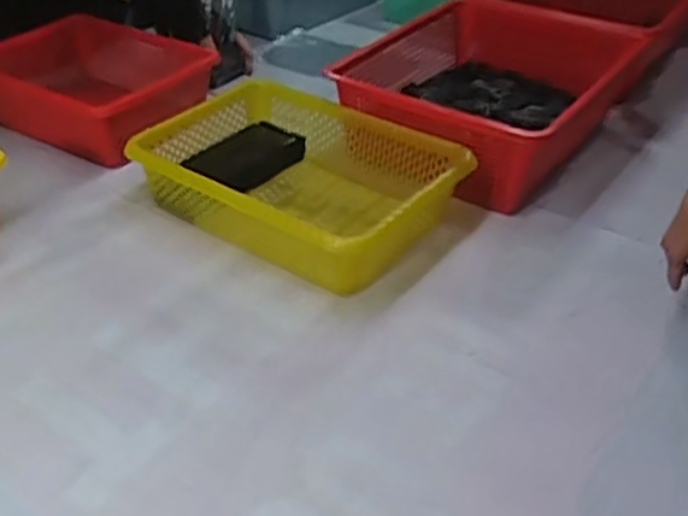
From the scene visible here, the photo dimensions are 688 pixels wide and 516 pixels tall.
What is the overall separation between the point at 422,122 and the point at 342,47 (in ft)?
2.165

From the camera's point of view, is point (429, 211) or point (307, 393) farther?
point (429, 211)

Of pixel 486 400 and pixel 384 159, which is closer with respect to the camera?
pixel 486 400

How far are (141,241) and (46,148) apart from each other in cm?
30.8

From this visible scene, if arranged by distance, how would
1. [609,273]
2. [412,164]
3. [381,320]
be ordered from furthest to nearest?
1. [412,164]
2. [609,273]
3. [381,320]

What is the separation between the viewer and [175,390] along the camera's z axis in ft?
2.266

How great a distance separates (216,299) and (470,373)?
26.9 cm

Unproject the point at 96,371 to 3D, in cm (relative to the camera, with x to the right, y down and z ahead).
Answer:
(-23.3, 10.7, 70.2)

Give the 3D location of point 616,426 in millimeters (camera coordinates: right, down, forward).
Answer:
(237, 147, 682)

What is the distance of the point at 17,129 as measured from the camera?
110.2cm

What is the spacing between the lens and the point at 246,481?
0.618m

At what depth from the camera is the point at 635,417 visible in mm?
695

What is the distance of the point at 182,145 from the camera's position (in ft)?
3.376

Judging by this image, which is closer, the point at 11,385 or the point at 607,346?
the point at 11,385

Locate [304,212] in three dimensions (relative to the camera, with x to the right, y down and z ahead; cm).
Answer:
(-5.1, -5.6, 95.5)

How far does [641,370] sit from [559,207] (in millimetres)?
291

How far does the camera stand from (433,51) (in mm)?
1299

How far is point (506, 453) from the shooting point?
2.111 feet

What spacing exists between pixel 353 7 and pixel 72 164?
702 millimetres

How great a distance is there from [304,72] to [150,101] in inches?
16.35

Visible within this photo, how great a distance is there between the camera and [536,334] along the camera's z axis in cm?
78.3

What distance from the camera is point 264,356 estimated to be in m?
0.726

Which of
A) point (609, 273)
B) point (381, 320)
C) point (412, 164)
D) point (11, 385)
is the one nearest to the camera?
point (11, 385)
